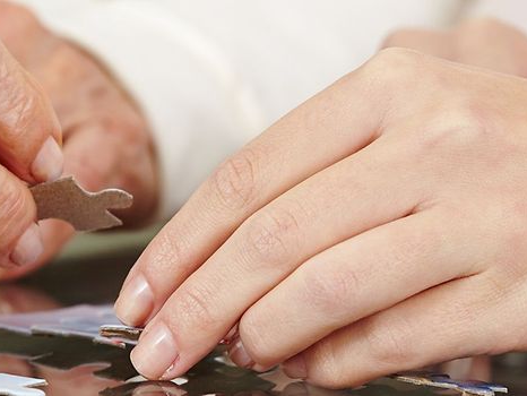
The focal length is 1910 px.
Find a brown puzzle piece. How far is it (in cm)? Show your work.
Location: (79, 204)
Edge pixels: (33, 196), (132, 204)
Apparent size = sqrt((132 - 33)^2 + (204 - 196)^2) = 99 px
Physical size ≈ 2.4 cm
Depth = focal length * physical size / apparent size = 1910 * 2.4 / 99 = 46.3 cm
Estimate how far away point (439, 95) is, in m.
0.395
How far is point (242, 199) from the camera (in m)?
0.395
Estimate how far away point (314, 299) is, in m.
0.383
